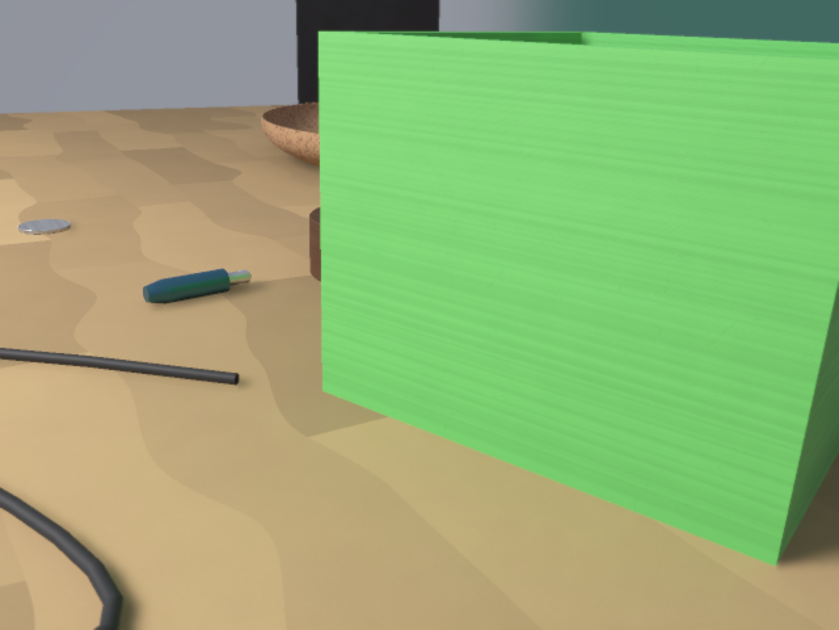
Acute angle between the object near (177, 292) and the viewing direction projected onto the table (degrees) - 51°
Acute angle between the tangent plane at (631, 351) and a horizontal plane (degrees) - 90°
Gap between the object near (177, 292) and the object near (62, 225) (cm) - 12 centimeters
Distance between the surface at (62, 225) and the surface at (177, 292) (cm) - 14 centimeters
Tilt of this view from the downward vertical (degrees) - 70°
